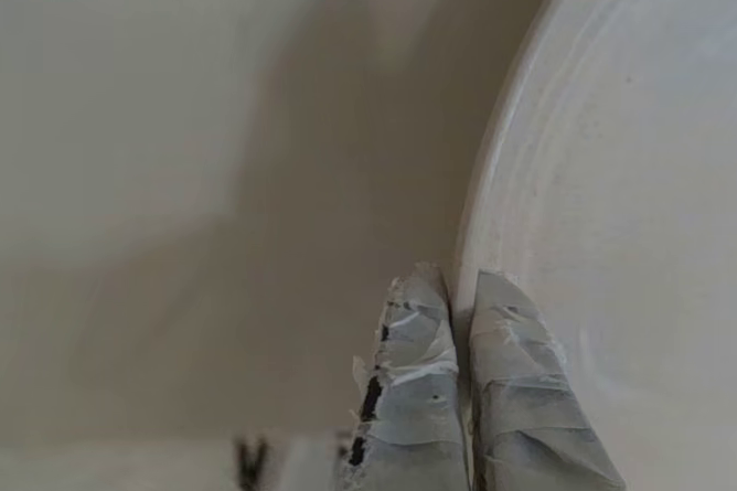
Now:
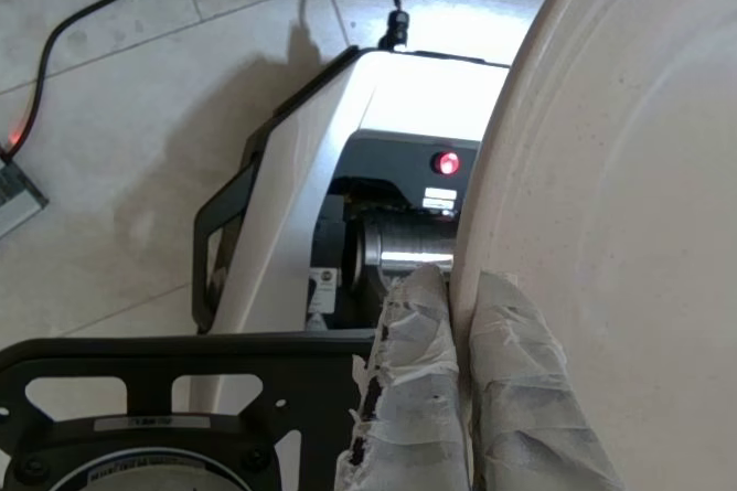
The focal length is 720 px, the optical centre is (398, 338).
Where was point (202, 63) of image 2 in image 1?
hidden
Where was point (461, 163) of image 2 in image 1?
hidden
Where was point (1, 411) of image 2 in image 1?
out of view
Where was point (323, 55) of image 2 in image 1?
hidden
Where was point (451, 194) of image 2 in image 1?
hidden
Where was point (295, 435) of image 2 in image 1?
out of view
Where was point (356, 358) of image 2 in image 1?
on the gripper
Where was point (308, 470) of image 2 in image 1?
out of view
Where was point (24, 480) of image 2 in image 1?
out of view
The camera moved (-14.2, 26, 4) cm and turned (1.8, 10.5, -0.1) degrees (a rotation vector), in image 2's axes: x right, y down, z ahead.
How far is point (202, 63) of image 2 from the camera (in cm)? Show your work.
In image 1: hidden, so can't triangulate
Depth by eye ~ 98.2 cm
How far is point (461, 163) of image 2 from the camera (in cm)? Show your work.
In image 1: hidden, so can't triangulate
Depth by eye ~ 88.4 cm
